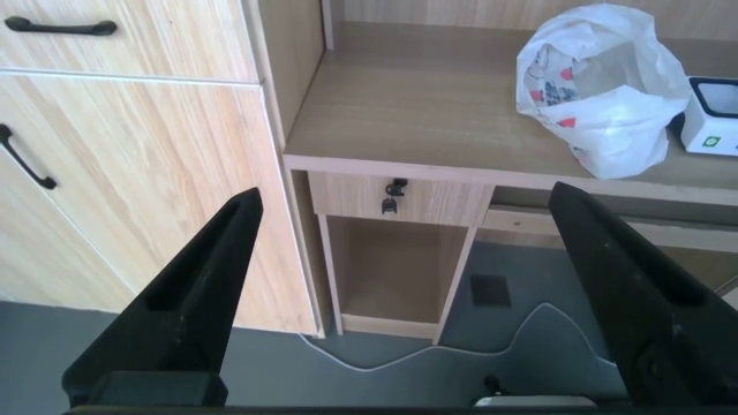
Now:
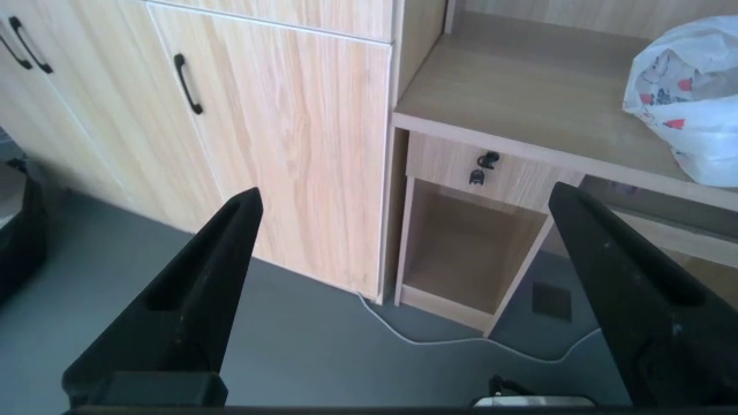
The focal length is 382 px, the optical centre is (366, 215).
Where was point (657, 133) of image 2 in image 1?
[554, 131]
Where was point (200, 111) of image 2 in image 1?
[52, 185]
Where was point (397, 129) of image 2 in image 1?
[293, 171]
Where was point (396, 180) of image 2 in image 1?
[305, 219]
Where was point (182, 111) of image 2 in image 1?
[29, 186]
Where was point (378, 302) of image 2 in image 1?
[321, 336]
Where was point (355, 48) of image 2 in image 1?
[221, 93]
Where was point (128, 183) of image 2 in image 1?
out of view
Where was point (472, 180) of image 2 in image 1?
[385, 209]
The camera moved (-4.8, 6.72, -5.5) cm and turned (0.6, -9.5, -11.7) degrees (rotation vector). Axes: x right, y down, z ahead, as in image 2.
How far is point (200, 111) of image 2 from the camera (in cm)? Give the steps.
Same point in image 1: (52, 185)
Lens distortion: small
Without the rotation = (52, 185) rotated by (-0.6, 9.5, 11.7) degrees = (157, 142)
Shift in x = 157 - 200 = -43 px
Pixels from centre = 157 - 366 = -209 px
Depth = (focal length * move right - pixels from centre * move ahead) / shift = (382 * (-4.8) - (-209) * (-5.5)) / (-43) = (-1833.6 - 1149.5) / (-43) = -2983.1 / (-43) = 69.4 cm
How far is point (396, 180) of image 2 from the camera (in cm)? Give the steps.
Same point in image 1: (305, 219)
Lens distortion: small
Without the rotation = (305, 219) rotated by (-0.6, 9.5, 11.7) degrees = (368, 217)
Shift in y = 217 - 180 = 37 px
Pixels from centre = 217 - 215 = 2 px
Depth = (focal length * move down - pixels from centre * move ahead) / shift = (382 * 6.72 - 2 * (-5.5)) / 37 = (2567.04 - (-11)) / 37 = 2578.04 / 37 = 69.7 cm
